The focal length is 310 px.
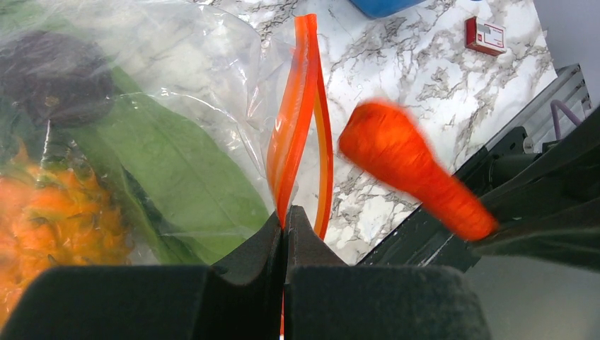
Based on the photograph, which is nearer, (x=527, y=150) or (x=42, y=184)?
(x=42, y=184)

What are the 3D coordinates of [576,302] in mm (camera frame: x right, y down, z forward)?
(502, 235, 558)

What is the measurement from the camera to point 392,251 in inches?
14.29

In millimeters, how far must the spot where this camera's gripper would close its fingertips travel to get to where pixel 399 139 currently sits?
65

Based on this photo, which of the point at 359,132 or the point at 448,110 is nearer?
the point at 359,132

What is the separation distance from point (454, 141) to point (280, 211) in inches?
14.52

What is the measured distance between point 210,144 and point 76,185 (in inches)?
3.38

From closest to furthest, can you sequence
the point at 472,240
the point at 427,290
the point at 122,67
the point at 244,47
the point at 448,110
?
the point at 427,290 → the point at 472,240 → the point at 122,67 → the point at 244,47 → the point at 448,110

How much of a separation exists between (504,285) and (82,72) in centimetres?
57.8

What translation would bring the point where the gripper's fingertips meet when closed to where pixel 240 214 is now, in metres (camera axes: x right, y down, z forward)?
(-0.040, 0.012, 0.080)

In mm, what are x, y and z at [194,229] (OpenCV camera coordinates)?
(-74, 38, 209)

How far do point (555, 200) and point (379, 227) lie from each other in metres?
0.198

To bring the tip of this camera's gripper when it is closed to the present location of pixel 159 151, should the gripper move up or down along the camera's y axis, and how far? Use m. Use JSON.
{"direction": "up", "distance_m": 0.033}

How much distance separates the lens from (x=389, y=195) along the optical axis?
14.26 inches

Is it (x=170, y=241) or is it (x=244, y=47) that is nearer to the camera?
(x=170, y=241)

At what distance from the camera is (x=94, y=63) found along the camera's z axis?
0.232m

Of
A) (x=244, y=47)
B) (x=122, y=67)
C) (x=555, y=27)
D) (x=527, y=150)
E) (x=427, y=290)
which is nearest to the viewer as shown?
(x=427, y=290)

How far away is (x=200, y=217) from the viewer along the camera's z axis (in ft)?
0.694

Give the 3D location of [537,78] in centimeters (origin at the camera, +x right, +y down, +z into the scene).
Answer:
(39.5, -16.1, 51.0)

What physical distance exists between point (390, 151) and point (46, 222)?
0.188m

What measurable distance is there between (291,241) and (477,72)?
1.501 ft

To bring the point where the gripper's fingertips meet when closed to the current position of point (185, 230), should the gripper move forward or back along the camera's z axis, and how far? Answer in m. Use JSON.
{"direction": "forward", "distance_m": 0.058}

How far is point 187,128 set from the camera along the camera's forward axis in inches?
8.62

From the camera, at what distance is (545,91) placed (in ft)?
1.706

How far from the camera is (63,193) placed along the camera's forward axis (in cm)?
17.6

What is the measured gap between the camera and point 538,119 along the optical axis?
0.507 m

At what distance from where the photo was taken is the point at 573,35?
531 millimetres
